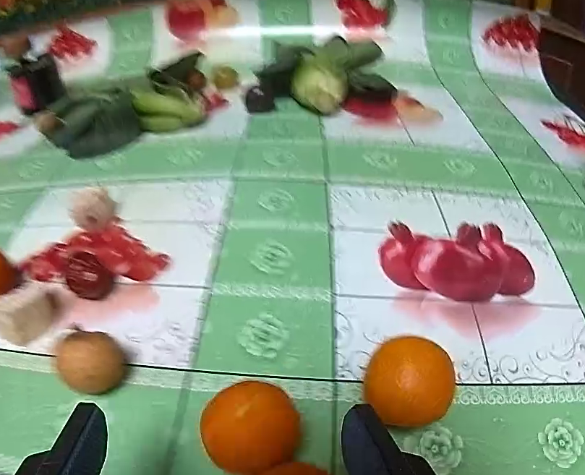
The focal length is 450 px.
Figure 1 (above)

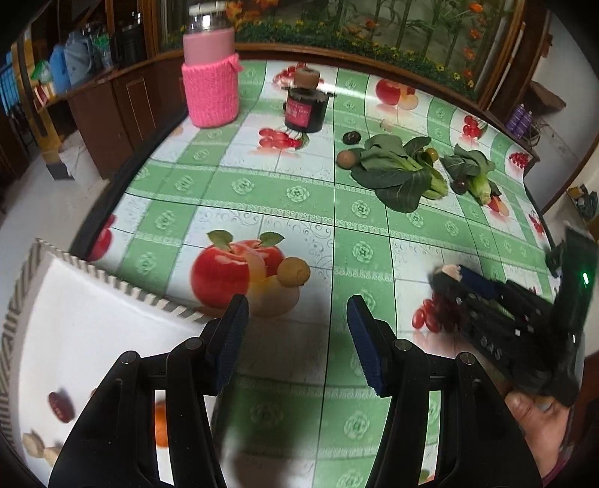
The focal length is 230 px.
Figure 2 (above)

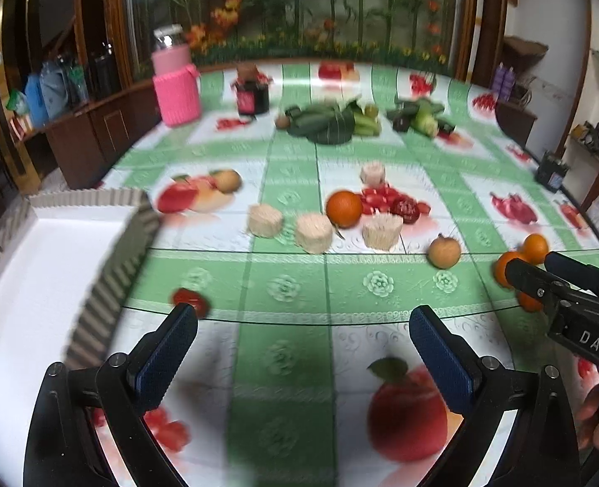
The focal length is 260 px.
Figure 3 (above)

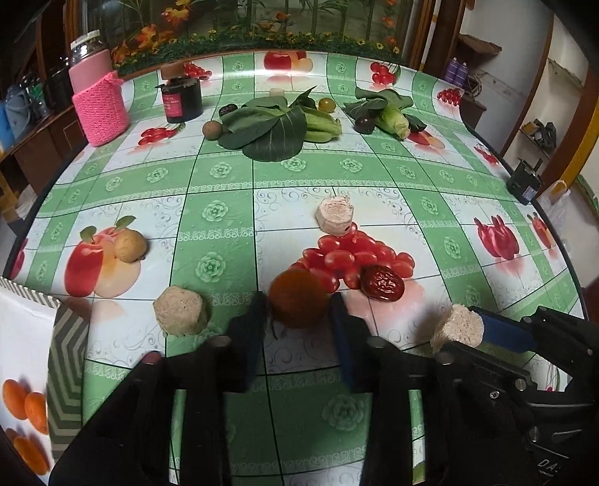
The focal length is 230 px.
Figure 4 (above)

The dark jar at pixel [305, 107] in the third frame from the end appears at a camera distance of 265 mm.
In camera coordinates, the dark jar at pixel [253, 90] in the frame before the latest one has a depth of 366 mm.
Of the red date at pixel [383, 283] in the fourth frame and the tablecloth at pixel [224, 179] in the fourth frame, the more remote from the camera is the tablecloth.
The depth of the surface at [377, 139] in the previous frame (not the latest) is 340 mm.
